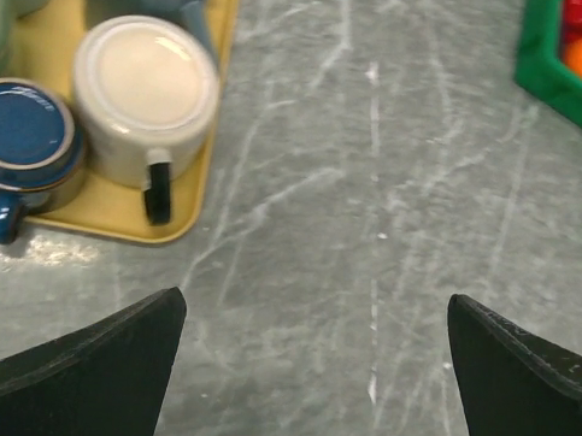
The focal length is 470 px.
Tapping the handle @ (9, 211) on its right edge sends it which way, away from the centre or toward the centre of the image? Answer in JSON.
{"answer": "away from the centre"}

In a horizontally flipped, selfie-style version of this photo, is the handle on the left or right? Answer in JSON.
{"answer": "right"}

